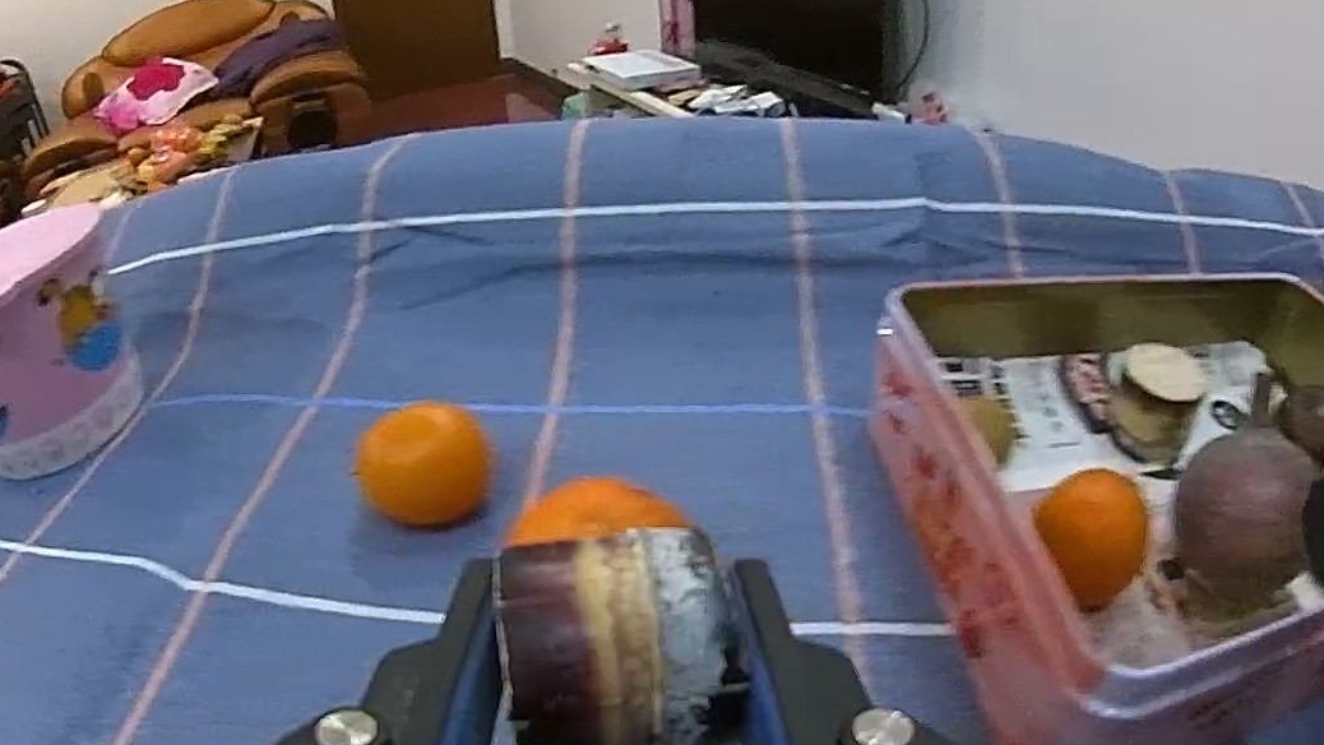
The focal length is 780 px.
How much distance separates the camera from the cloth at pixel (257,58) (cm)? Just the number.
297
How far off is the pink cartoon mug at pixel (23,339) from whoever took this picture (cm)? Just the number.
23
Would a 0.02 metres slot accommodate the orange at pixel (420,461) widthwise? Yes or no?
No.
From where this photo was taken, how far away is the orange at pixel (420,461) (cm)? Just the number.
21
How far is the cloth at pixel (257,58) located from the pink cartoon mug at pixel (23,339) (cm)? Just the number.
337
